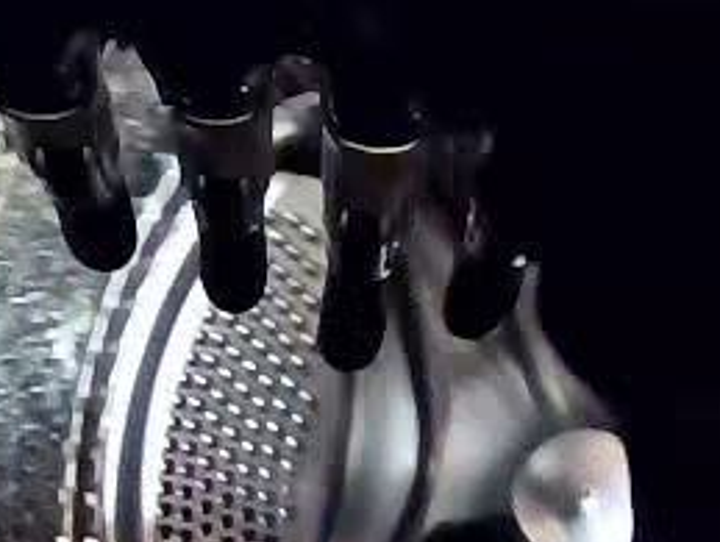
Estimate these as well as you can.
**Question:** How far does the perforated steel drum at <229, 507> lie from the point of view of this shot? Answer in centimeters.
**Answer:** From the viewpoint of this photo, the perforated steel drum at <229, 507> is 48.8cm away.

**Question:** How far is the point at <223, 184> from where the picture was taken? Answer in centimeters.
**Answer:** The z-distance from the camera to the point at <223, 184> is 14.9cm.

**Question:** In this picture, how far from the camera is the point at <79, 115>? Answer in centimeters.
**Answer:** The range from the camera to the point at <79, 115> is 11.7cm.

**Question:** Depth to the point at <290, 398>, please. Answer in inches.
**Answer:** The camera is separated from the point at <290, 398> by 19.4in.

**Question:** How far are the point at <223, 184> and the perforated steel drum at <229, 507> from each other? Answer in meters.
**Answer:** Between the point at <223, 184> and the perforated steel drum at <229, 507>, the distance is 0.376m.

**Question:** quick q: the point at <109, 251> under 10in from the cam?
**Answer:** Yes.

